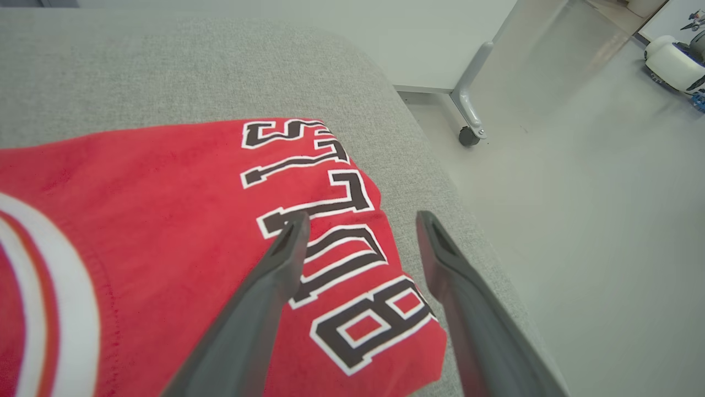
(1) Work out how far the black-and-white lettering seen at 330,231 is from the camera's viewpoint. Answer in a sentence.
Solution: It's 13.7 cm away.
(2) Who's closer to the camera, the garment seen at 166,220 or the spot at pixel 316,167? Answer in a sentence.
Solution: The closer one is the garment seen at 166,220.
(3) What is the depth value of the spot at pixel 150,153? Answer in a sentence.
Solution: It's roughly 13.3 cm from the lens.
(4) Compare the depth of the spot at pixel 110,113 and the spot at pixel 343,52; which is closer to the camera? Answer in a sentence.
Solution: The spot at pixel 110,113 sits closer.
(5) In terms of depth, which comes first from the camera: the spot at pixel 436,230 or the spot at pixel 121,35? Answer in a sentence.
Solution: That's the spot at pixel 436,230.
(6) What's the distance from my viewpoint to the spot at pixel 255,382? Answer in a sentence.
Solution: That's 6.2 cm.
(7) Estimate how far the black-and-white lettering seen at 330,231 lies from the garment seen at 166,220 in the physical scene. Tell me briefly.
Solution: Roughly 7.3 cm in a straight line.
